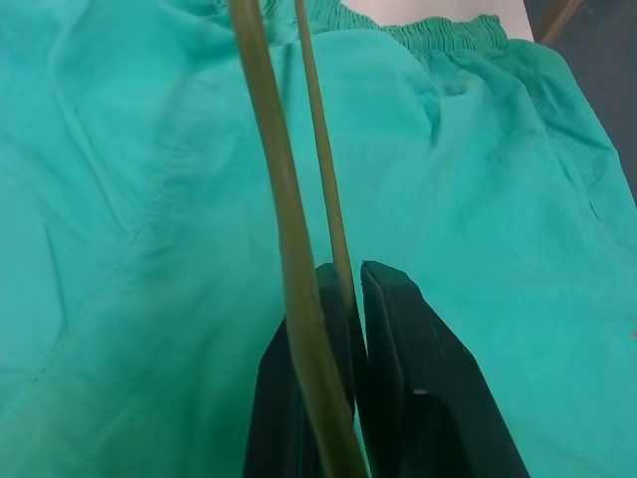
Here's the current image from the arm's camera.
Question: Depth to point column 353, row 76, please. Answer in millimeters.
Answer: 179 millimeters

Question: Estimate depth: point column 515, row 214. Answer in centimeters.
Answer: 16.9 centimeters

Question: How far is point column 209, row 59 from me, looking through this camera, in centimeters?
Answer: 18.2 centimeters

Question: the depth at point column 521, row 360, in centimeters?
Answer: 14.3 centimeters

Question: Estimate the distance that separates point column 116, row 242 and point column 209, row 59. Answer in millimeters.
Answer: 98 millimeters

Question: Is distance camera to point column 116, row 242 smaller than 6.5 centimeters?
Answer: No

